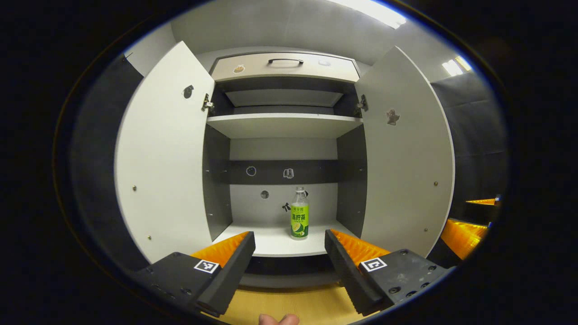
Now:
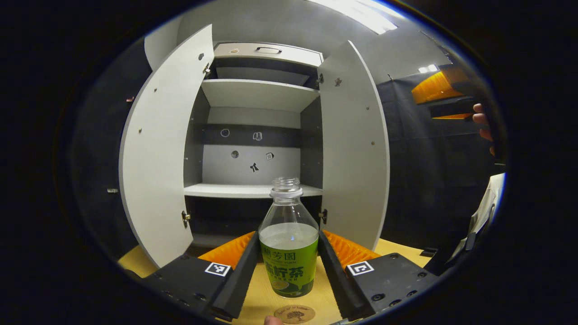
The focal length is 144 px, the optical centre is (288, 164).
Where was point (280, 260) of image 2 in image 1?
moved
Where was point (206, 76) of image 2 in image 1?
[210, 112]
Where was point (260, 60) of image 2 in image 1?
[276, 79]
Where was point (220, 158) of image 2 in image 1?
[249, 198]
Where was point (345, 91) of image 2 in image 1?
[402, 137]
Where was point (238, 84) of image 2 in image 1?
[253, 120]
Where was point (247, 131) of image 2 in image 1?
[276, 168]
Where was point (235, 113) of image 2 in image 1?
[259, 145]
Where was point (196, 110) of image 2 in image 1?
[209, 153]
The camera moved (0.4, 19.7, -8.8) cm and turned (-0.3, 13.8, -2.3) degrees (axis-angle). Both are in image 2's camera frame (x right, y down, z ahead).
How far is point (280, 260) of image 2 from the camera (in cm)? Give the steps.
In image 1: it moved, so can't triangulate
Estimated depth ≈ 10.7 cm
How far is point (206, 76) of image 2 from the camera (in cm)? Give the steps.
In image 1: (210, 112)
Lens distortion: too large to triangulate
Estimated depth ≈ 40.3 cm
